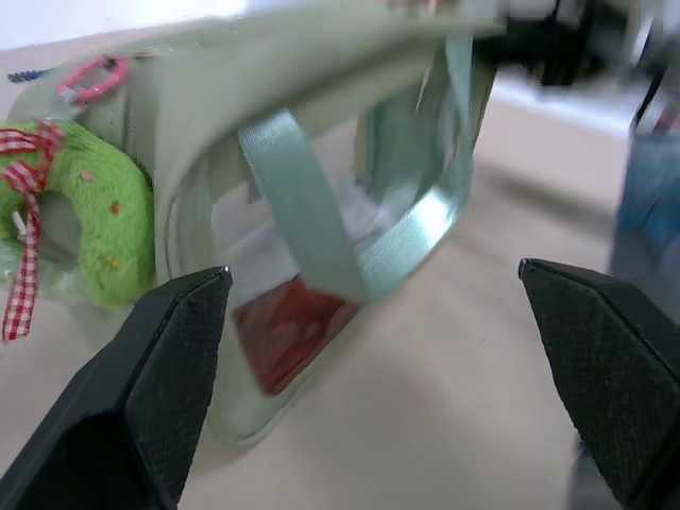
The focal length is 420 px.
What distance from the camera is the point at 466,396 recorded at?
0.225 meters

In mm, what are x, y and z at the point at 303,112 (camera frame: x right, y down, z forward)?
(-15, -54, 159)

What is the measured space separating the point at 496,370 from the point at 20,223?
235 mm

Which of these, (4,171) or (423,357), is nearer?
(4,171)

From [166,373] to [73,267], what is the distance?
10.2 centimetres

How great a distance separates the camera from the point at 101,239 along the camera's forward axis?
0.437 ft

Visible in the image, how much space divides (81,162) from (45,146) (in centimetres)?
1.2

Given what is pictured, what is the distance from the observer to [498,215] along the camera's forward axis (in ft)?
1.212

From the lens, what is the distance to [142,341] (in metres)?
0.065

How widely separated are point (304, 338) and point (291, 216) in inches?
4.30

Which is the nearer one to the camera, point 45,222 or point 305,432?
point 45,222

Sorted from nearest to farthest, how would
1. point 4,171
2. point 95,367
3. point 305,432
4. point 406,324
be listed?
1. point 95,367
2. point 4,171
3. point 305,432
4. point 406,324

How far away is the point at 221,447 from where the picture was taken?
190mm

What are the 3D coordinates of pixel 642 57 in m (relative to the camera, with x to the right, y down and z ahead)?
(0.177, -0.116, 0.244)

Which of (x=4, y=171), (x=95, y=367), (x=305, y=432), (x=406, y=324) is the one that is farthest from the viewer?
(x=406, y=324)

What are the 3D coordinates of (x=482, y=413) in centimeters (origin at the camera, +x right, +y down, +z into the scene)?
(7.4, 8.4, 21.8)

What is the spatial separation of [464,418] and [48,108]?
0.226 m

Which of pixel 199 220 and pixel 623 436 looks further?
pixel 199 220

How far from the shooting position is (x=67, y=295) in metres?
0.144

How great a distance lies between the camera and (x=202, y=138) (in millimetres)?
131

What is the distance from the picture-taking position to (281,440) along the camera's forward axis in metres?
0.196

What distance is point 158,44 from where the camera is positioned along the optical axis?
0.153m

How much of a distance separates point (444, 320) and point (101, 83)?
219 millimetres
